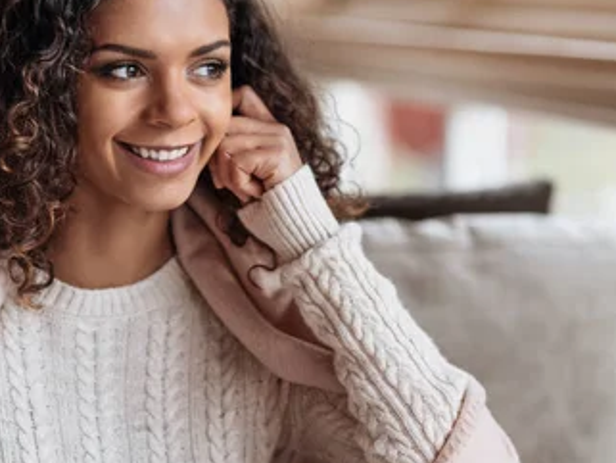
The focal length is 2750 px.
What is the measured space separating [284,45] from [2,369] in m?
0.49

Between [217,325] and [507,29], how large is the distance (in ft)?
9.05

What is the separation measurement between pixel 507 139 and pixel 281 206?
10.7ft

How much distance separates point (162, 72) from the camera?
8.47 ft

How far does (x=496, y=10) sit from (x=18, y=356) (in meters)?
3.18

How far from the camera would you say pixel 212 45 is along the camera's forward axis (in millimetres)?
2615

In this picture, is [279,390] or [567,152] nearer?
[279,390]

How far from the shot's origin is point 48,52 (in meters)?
2.53

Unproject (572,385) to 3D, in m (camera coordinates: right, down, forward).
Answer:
(0.33, 0.19, 3.47)

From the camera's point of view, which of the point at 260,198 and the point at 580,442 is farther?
the point at 580,442

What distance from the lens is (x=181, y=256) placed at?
2799 mm

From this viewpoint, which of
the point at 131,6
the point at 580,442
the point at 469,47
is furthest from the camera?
the point at 469,47

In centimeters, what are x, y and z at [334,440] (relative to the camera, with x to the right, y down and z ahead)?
(3, 21, 282)

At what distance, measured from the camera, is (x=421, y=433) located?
2.64m

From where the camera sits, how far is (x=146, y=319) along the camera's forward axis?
2784mm

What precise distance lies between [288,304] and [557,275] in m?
0.77

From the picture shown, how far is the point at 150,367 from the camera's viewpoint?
110 inches

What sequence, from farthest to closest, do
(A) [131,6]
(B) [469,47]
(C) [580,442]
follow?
(B) [469,47] → (C) [580,442] → (A) [131,6]

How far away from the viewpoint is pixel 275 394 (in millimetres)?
2873

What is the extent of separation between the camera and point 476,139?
6166mm

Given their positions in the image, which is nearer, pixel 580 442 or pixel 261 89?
pixel 261 89

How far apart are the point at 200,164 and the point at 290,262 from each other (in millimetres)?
163

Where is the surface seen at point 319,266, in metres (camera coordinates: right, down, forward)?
(0.01, 0.03, 2.71)
